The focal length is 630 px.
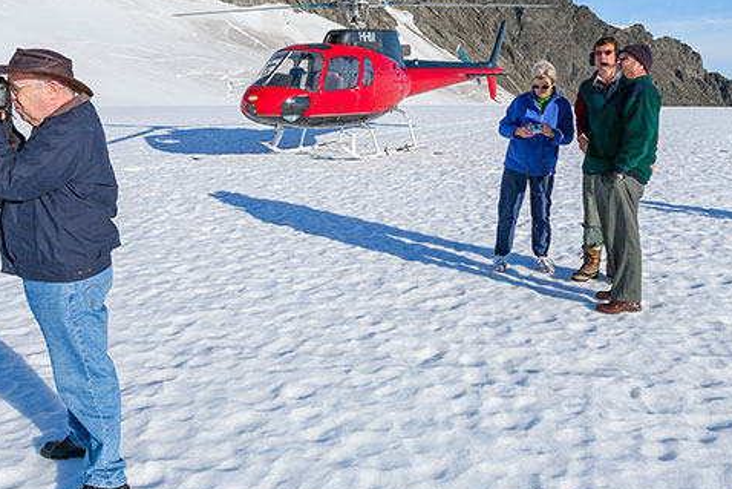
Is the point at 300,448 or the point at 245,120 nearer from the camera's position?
the point at 300,448

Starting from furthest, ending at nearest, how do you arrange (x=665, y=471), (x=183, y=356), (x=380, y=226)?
(x=380, y=226) → (x=183, y=356) → (x=665, y=471)

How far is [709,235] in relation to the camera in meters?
7.21

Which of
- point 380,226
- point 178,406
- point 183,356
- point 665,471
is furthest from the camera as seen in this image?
point 380,226

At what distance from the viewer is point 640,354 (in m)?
4.21

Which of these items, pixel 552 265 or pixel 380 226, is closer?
pixel 552 265

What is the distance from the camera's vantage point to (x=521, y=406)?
3.58 m

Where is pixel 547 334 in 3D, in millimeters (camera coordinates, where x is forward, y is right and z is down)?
(4571, 1310, 652)

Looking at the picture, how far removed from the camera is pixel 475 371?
4.01 metres

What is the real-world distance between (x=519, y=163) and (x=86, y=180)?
13.3 ft

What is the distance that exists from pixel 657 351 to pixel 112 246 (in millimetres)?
3518

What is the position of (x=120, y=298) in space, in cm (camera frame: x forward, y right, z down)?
(522, -205, 45)

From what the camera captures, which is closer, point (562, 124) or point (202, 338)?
point (202, 338)

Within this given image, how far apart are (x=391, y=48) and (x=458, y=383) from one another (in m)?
11.5

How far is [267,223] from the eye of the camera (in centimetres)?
779

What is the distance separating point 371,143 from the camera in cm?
1587

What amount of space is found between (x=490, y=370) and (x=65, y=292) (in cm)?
262

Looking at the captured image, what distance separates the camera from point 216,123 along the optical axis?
20527mm

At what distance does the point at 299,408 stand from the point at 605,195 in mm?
2754

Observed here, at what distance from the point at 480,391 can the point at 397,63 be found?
1154 cm

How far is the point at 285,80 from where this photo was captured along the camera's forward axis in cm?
1135

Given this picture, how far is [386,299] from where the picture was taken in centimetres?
528

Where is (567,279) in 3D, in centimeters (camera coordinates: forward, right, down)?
(576, 183, 32)
